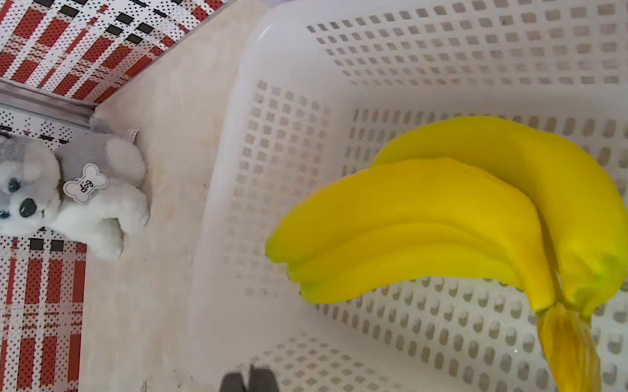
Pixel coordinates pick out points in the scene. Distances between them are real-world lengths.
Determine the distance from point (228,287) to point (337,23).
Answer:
20.8 cm.
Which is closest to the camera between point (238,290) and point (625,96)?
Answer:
Point (625,96).
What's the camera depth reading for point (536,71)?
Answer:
28.0 cm.
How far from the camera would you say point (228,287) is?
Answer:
33.8 cm.
